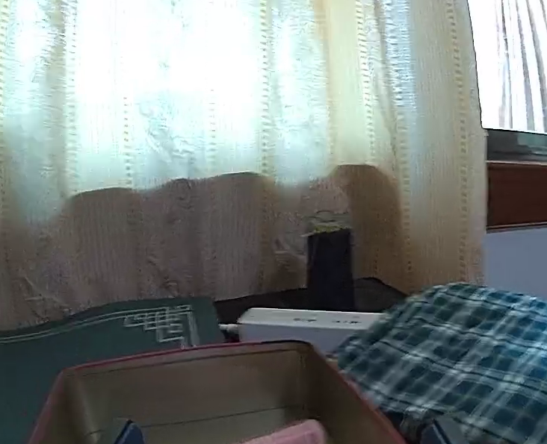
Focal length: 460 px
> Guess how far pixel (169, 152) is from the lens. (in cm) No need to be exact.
Maybe 55 centimeters.
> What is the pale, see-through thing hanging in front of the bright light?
It is a cream-coloured curtain covering a window.
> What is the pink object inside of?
The open box in front.
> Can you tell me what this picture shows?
An open box with something pink inside sits in front of a dark green item with a line pattern, a white object, a tall dark object and a checked cloth, with a sunlit curtain behind them.
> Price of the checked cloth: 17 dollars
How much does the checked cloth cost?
17 dollars
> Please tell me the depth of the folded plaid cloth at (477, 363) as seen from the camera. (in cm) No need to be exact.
About 25 centimeters.
